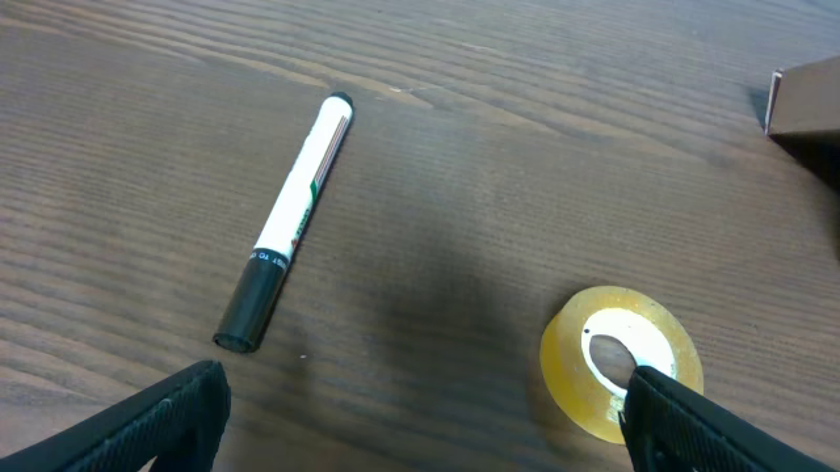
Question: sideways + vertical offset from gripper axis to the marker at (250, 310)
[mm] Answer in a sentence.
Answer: The alignment correction needed for the marker at (250, 310) in the gripper frame is 64 millimeters left and 23 millimeters down.

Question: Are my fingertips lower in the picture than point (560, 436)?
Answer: No.

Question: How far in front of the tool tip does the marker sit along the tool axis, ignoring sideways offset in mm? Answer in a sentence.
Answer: Along the gripper's pointing direction, the marker lies ahead of the fingertips by 61 millimeters.

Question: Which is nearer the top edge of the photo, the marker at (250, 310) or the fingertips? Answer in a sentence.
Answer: The marker at (250, 310) is nearer the top of the photo than the fingertips.

